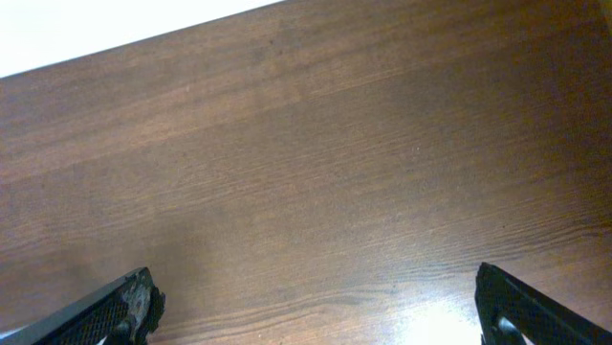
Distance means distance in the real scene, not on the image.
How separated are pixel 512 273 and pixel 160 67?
54.1cm

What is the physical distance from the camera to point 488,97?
41.3 centimetres

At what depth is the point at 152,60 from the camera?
433 mm

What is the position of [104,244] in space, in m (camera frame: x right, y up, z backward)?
(-0.264, -0.098, -0.409)

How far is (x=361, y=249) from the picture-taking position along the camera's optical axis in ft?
1.308

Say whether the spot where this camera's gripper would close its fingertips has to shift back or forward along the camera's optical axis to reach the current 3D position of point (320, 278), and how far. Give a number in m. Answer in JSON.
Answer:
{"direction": "forward", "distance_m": 0.302}

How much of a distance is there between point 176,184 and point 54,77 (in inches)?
9.37

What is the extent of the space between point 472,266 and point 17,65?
2.217 feet

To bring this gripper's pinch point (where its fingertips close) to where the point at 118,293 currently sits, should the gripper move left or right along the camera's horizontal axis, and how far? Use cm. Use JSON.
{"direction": "left", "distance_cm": 4.4}

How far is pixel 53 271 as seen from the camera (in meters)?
0.408

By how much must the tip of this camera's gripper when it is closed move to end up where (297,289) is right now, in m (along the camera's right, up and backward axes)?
(-0.007, -0.116, -0.301)

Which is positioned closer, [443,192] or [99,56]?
[443,192]

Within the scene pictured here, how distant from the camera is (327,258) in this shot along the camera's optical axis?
0.399 m

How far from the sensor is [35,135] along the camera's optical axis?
0.427 m

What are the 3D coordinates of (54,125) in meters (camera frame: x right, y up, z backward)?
(-0.346, 0.065, -0.428)

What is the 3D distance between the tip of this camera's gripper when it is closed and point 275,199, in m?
0.315

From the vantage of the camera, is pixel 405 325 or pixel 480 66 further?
pixel 480 66

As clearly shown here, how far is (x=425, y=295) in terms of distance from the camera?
0.391m

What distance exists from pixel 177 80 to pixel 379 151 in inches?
11.52

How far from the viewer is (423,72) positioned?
0.419 meters

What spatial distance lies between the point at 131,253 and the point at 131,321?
1.258 feet

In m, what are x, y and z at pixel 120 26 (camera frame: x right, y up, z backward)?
(-0.251, 0.200, -0.424)

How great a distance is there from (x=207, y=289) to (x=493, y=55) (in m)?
0.493

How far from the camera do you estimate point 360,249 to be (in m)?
0.399
